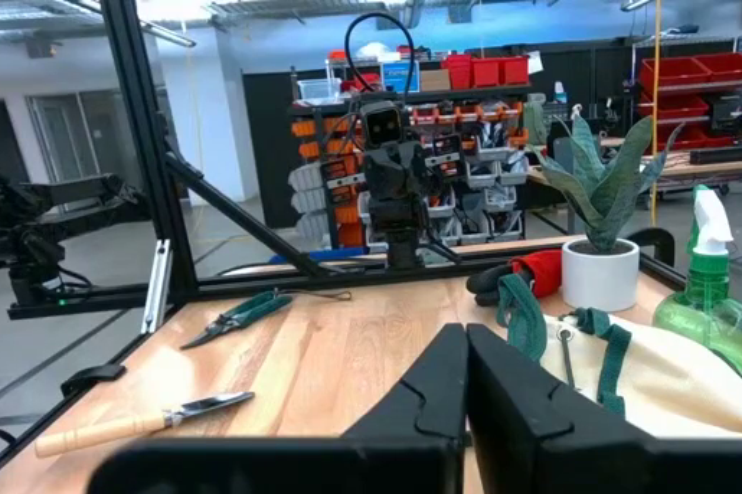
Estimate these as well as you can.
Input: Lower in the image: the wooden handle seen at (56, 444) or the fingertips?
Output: The wooden handle seen at (56, 444).
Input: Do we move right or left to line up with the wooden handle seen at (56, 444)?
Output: Left.
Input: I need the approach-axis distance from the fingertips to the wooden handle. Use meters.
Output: 0.212 metres.
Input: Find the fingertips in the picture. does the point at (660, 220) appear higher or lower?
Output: Higher.
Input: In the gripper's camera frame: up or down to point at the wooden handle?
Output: Down.
